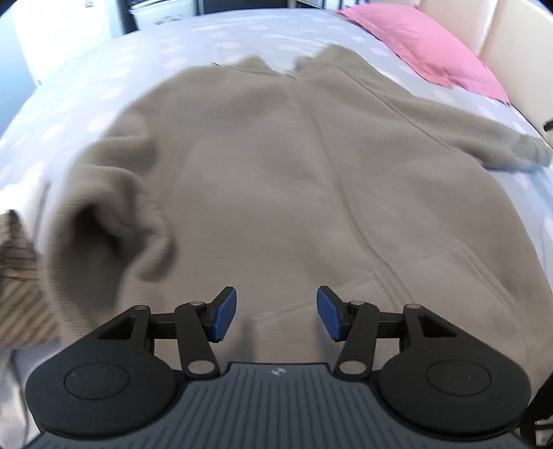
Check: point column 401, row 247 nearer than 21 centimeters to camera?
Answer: No
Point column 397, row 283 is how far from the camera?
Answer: Around 25.1 centimeters
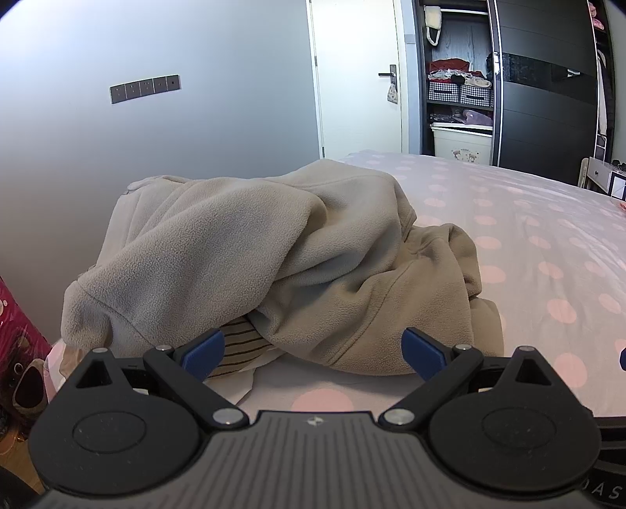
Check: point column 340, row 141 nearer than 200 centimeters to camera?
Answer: No
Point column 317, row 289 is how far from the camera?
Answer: Around 37.6 centimeters
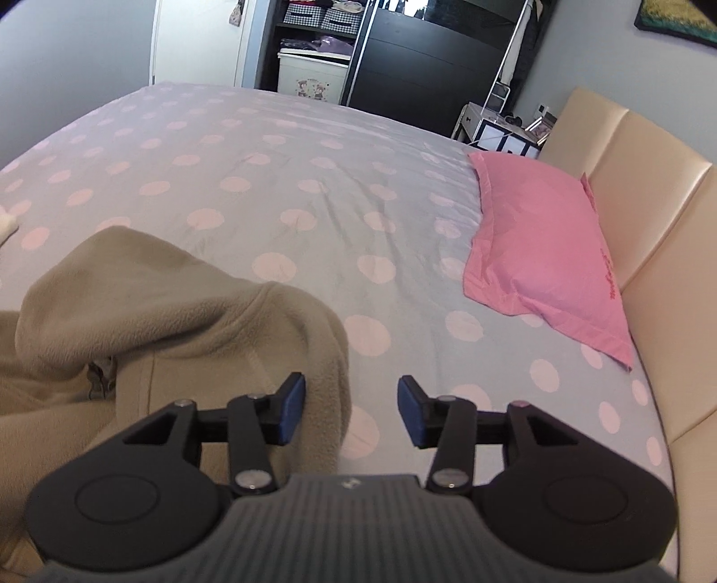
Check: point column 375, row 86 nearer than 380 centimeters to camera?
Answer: Yes
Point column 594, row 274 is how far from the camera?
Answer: Around 60.6 centimeters
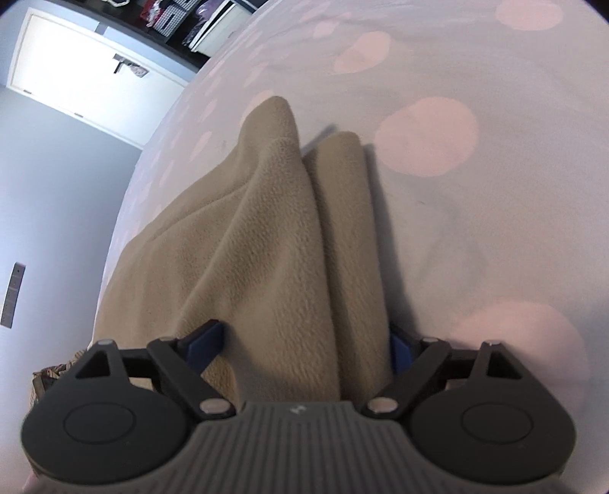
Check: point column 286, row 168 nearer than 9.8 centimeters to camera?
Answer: No
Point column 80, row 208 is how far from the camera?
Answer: Around 172.9 centimeters
